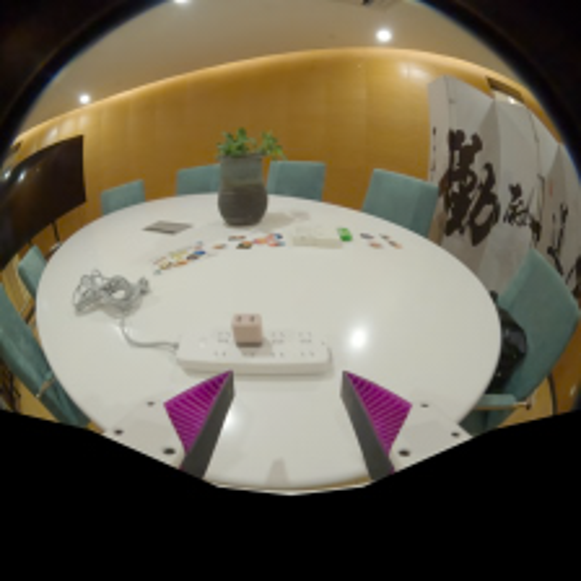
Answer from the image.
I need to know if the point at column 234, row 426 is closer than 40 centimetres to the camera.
yes
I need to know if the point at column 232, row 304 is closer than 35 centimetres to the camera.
no
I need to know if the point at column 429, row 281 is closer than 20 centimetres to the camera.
no
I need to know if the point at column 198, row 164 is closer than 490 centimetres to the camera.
yes
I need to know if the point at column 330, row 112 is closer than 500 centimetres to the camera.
yes
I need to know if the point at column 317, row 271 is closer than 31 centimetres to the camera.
no
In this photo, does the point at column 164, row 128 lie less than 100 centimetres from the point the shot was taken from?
no
